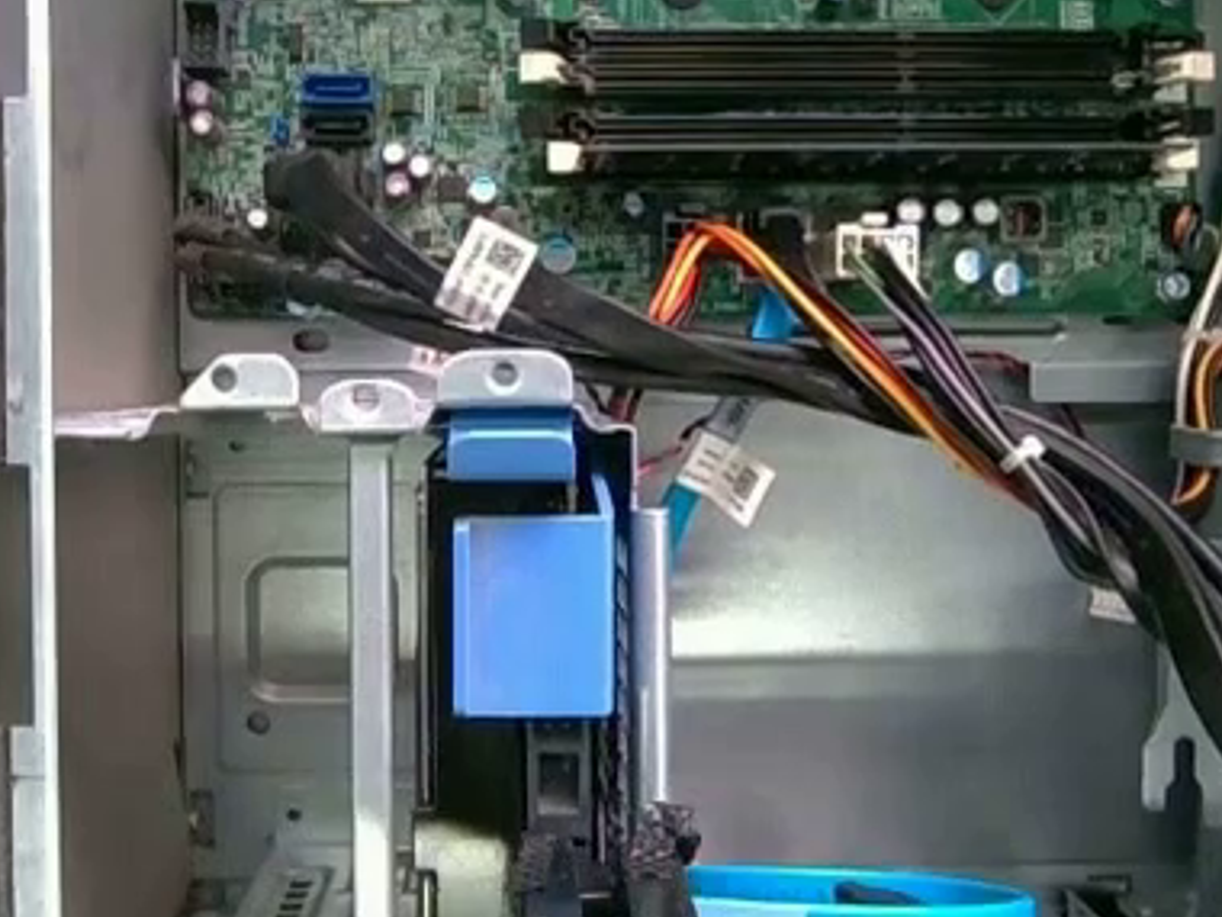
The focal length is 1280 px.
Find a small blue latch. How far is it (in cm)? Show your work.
Position in the image: (532, 577)
Edge pixels: (533, 516), (533, 715)
Apparent size = 715 - 516 = 199 px
Actual size: about 2.6 cm
Distance from the camera = focal length * actual size / apparent size = 1280 * 2.6 / 199 = 16.7 cm
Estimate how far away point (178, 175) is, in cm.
30.7
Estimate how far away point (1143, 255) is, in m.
0.308
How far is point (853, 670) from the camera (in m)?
0.326
